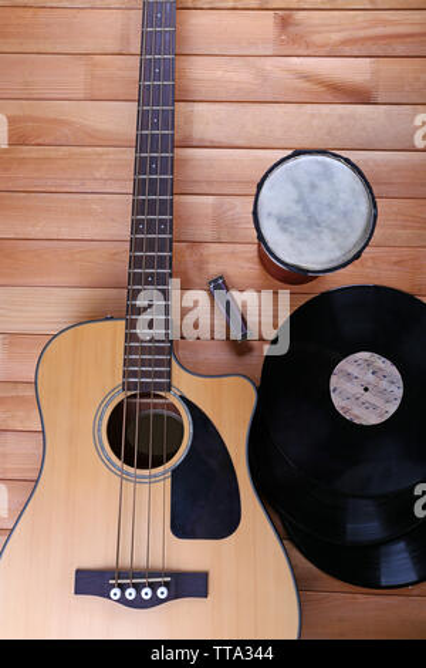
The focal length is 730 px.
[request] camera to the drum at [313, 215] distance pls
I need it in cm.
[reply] 100.4cm.
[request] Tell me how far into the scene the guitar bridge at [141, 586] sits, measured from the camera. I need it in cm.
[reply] 94.2cm.
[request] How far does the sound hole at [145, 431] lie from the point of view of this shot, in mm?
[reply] 1008mm.
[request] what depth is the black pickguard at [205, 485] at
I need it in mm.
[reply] 962mm.
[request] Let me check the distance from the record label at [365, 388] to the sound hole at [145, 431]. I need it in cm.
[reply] 31.0cm.
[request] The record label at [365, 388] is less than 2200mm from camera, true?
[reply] Yes.
